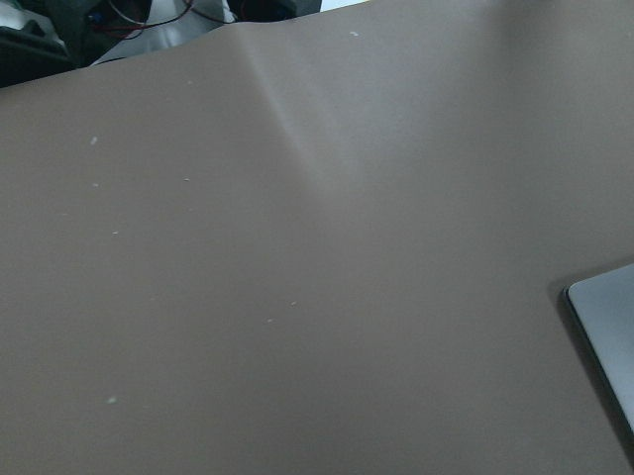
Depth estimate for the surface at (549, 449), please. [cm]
36.4 centimeters
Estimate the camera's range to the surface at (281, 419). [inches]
13.8 inches
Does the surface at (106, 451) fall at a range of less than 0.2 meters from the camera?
no
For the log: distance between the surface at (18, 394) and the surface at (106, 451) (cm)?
7.8 centimeters
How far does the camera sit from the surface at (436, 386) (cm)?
37.0 centimeters
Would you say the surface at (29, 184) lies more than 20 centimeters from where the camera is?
yes
